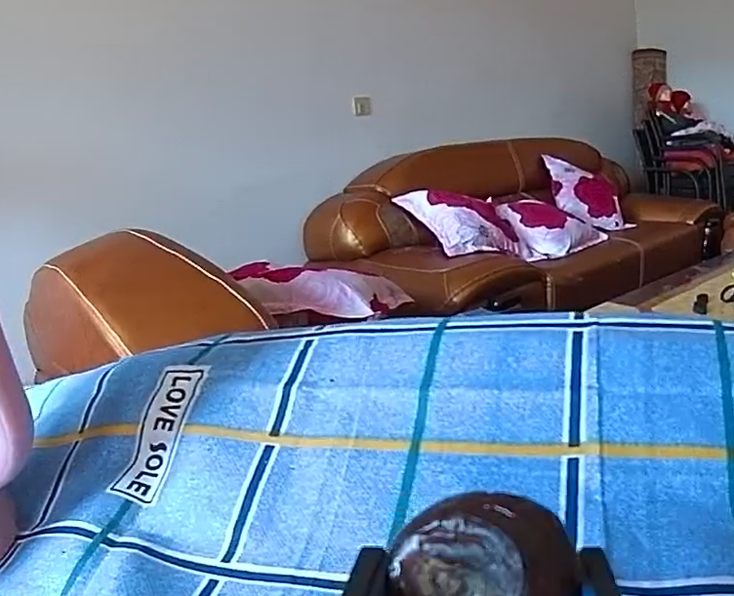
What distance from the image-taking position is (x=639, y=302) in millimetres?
1512

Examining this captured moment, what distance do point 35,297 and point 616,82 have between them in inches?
150.94

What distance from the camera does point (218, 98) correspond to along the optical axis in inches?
91.00

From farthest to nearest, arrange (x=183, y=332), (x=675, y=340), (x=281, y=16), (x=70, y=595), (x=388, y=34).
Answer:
(x=388, y=34) > (x=281, y=16) > (x=183, y=332) > (x=675, y=340) > (x=70, y=595)

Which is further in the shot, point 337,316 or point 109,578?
point 337,316

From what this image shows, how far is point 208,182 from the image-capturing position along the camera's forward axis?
7.668 feet

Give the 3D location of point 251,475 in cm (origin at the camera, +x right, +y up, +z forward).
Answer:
(-6.2, -8.9, 29.7)

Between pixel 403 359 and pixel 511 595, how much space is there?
0.787ft

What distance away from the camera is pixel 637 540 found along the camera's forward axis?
218mm

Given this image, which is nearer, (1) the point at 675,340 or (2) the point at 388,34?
(1) the point at 675,340

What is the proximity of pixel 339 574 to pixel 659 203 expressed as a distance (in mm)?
3361

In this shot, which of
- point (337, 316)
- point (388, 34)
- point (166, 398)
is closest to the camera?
point (166, 398)

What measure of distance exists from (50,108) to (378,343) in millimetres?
2115

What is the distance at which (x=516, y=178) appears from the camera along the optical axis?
9.496 ft

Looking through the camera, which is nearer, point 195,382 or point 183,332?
point 195,382

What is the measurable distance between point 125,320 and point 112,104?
1.411 metres

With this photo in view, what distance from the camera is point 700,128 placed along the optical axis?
3318 mm

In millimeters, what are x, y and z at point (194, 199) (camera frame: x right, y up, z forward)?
(-693, 408, 2314)

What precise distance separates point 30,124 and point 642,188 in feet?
11.886

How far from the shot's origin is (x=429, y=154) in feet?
8.998

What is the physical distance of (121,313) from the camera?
3.397ft

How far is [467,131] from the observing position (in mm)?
3093

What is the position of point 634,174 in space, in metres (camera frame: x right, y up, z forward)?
(1.817, 0.933, 3.843)
